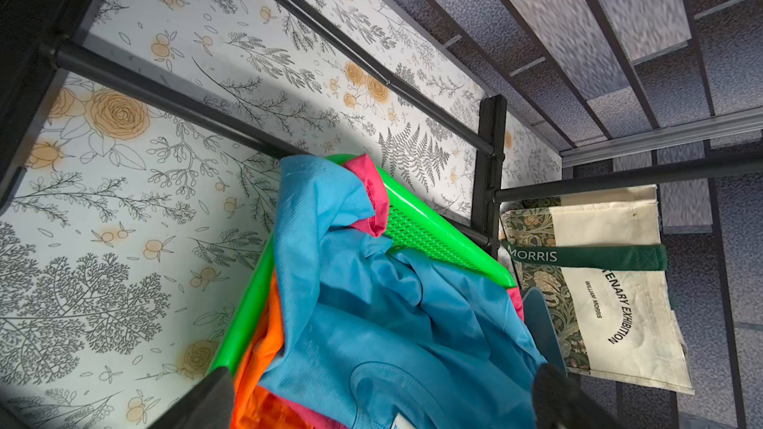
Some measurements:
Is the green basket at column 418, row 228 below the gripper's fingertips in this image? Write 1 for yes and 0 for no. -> 0
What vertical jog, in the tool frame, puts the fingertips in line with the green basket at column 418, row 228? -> down: 9.1 cm
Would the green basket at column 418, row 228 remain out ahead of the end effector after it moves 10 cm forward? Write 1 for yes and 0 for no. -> 1
